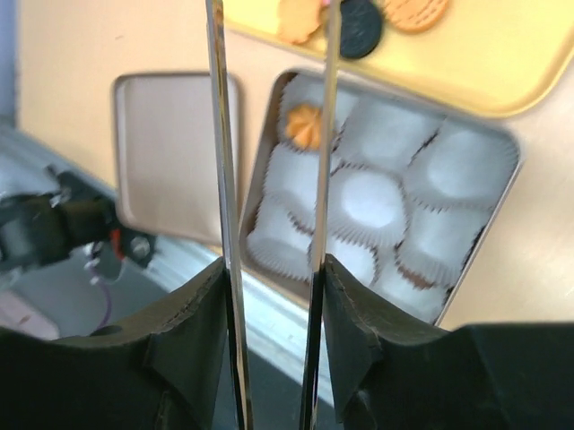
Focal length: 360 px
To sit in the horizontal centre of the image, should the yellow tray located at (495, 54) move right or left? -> left
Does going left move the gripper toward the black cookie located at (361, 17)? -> no
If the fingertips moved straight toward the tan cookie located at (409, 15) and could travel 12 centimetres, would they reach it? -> no
